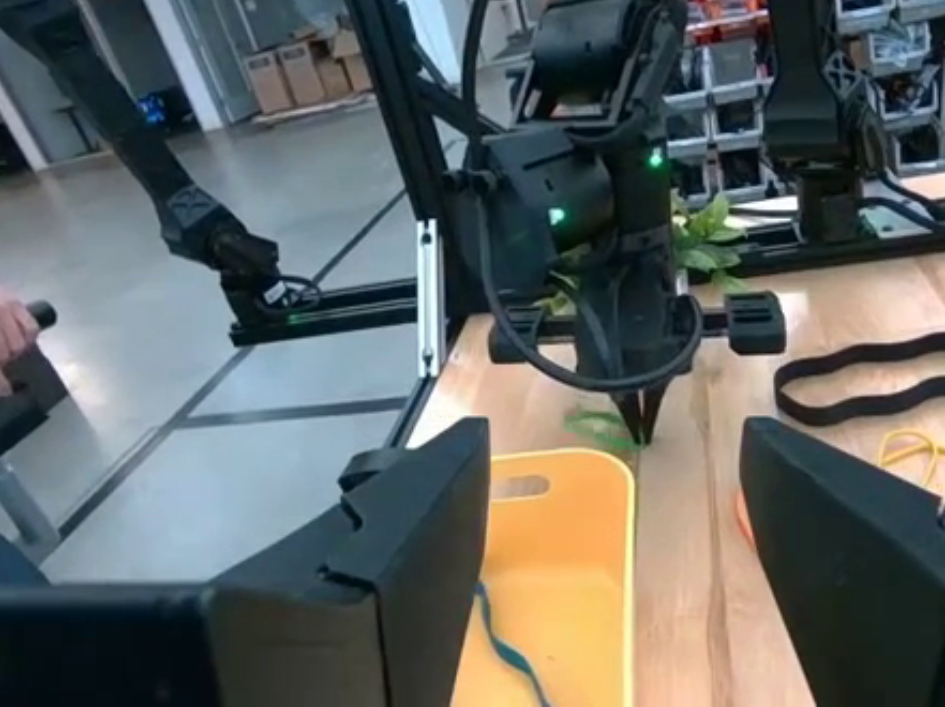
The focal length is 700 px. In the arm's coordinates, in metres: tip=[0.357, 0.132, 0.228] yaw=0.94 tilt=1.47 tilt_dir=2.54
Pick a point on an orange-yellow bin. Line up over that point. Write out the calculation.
Orange-yellow bin: pixel (558, 534)
Spot straight below the gripper: below the image
Offset right in the image: about -0.055 m
Offset up in the image: about 0.198 m
Image right, in the arm's axes = (cos(yaw), sin(yaw)) = (cos(0.94), sin(0.94)) = (0.590, 0.808)
Image up, in the arm's axes = (-sin(yaw), cos(yaw)) = (-0.808, 0.590)
Move = offset right * image right + offset up * image up = -0.055 * (0.590, 0.808) + 0.198 * (-0.808, 0.590) = (-0.192, 0.072) m
Target = tip + move = (0.357, 0.132) + (-0.192, 0.072) = (0.165, 0.204) m
Distance to move = sqrt((-0.192)^2 + 0.072^2) = 0.205 m
Already lined up (within 0.02 m)? 0.205 >= 0.02, so no
